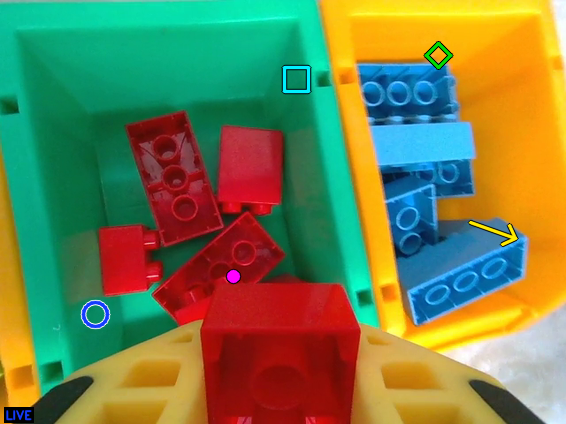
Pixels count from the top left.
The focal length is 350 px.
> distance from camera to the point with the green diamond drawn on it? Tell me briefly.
7.4 in or so.
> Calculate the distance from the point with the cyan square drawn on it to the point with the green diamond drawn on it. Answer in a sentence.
It's about 3.7 in.
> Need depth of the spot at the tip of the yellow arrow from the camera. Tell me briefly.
Close to 6.6 in.
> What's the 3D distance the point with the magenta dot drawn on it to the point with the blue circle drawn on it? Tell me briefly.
Around 2.6 in, point to point.
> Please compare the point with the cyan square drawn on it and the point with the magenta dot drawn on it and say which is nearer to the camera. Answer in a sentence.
I'd say the point with the cyan square drawn on it.
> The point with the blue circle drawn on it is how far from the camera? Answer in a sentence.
I'd say 5.7 in.
